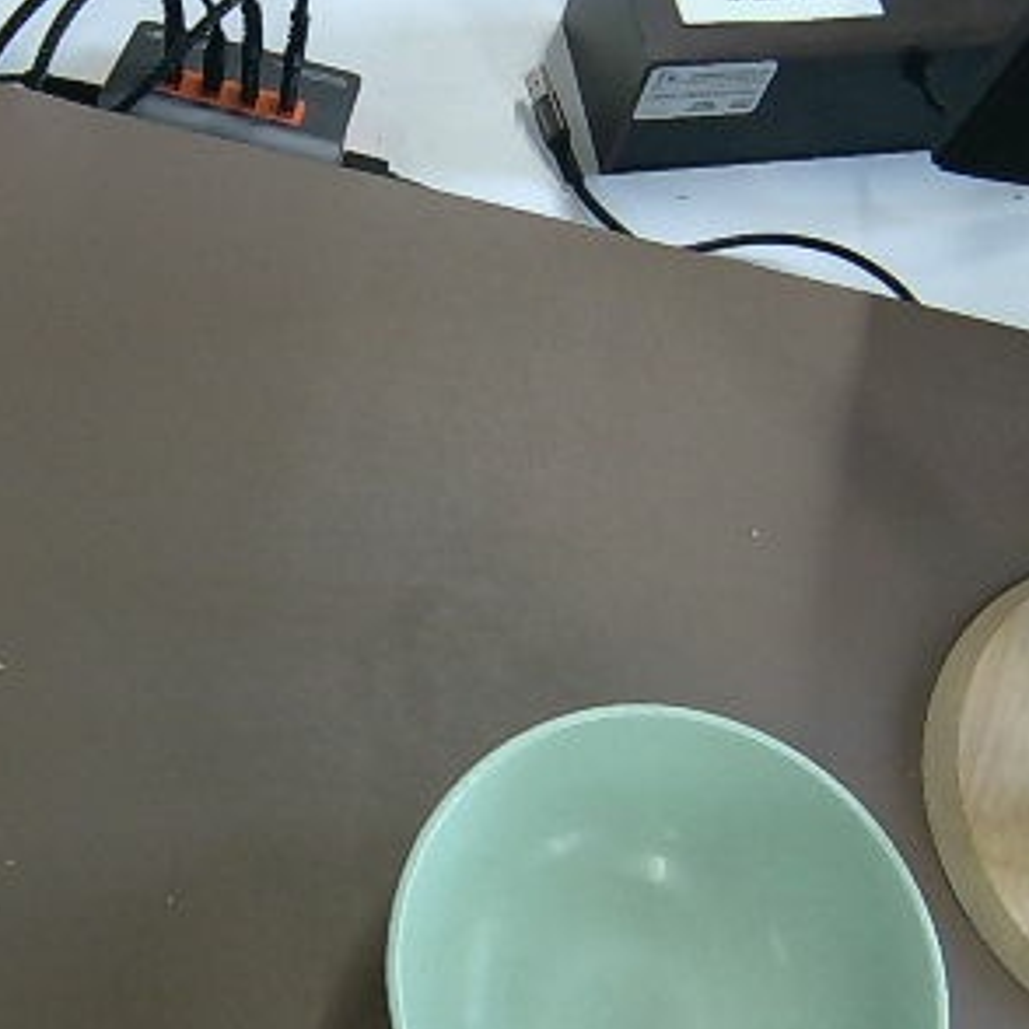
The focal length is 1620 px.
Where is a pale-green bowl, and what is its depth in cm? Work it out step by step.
Pixel: (673, 1002)
Edge pixels: (390, 994), (946, 994)
Size in the image = 946 - 390 = 556 px
Actual size ≈ 13.3 cm
Depth = focal length · actual size / size in the image = 1620 · 13.3 / 556 = 38.8 cm
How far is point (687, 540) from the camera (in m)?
0.485
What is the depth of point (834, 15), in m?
0.608
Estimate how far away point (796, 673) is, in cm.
47.3
